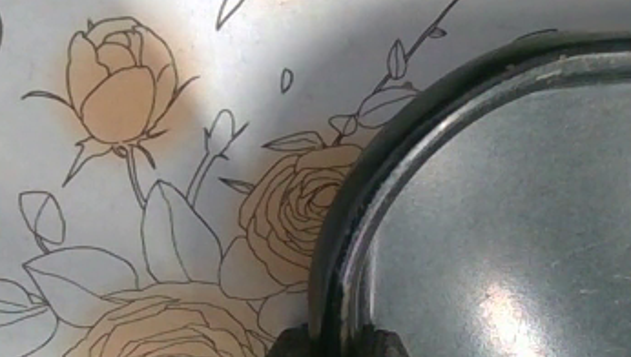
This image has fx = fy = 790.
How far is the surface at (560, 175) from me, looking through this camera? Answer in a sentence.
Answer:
The distance between the lens and the surface at (560, 175) is 146 millimetres.
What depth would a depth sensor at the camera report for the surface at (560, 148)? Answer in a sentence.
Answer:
Along the camera's viewing axis, the surface at (560, 148) is 144 millimetres out.
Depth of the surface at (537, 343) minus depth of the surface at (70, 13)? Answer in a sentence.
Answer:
From the viewpoint, the surface at (537, 343) is farther than the surface at (70, 13) by approximately 50 millimetres.
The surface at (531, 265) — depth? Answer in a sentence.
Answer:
In this image, the depth of the surface at (531, 265) is roughly 154 millimetres.
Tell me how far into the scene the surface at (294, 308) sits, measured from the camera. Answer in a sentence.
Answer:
From where the picture was taken, the surface at (294, 308) is about 145 millimetres away.
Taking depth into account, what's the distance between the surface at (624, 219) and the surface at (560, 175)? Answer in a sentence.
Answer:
The distance separating the surface at (624, 219) and the surface at (560, 175) is roughly 20 millimetres.
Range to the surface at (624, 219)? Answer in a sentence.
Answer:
Relative to the camera, the surface at (624, 219) sits at a depth of 155 millimetres.
